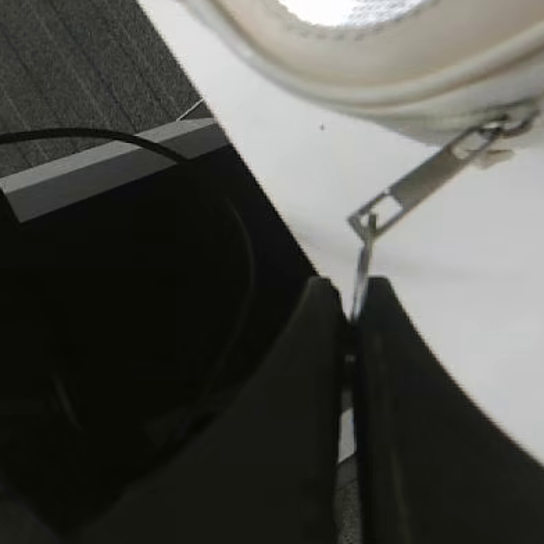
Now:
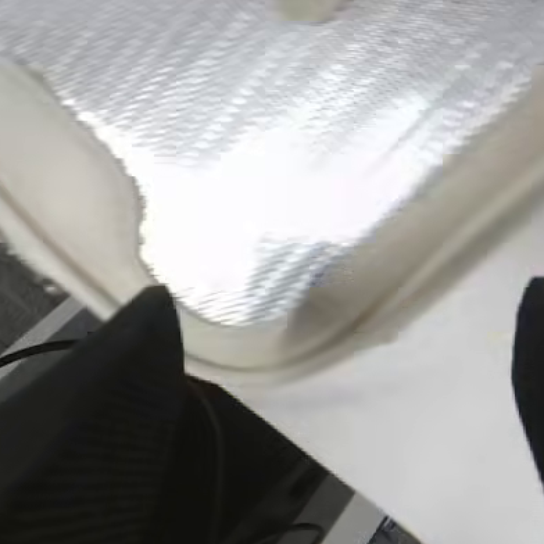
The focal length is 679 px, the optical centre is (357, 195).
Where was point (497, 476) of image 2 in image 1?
[522, 409]
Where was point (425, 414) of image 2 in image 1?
[469, 317]
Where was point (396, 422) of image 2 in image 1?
[435, 315]
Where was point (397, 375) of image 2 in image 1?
[454, 267]
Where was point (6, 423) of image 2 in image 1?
on the gripper
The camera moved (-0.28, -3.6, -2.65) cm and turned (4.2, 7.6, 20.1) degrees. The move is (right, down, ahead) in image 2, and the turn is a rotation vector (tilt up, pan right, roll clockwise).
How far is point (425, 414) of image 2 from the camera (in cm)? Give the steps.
In image 1: (469, 317)
Lens distortion: small
Corrected for the turn = (469, 317) rotated by (-4.2, -7.6, -20.1) degrees = (424, 335)
Parallax in y = 335 - 414 = -79 px
Pixels from centre = 335 - 195 = 140 px
Depth = (focal length * move down - pixels from centre * move ahead) / parallax = (679 * (-3.6) - 140 * (-2.65)) / (-79) = (-2444.4 - (-371)) / (-79) = -2073.4 / (-79) = 26.2 cm
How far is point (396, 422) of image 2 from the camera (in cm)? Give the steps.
In image 1: (435, 315)
Lens distortion: small
Corrected for the turn = (435, 315) rotated by (-4.2, -7.6, -20.1) degrees = (392, 346)
Parallax in y = 346 - 422 = -76 px
Pixels from centre = 346 - 195 = 151 px
Depth = (focal length * move down - pixels from centre * move ahead) / parallax = (679 * (-3.6) - 151 * (-2.65)) / (-76) = (-2444.4 - (-400.15)) / (-76) = -2044.25 / (-76) = 26.9 cm
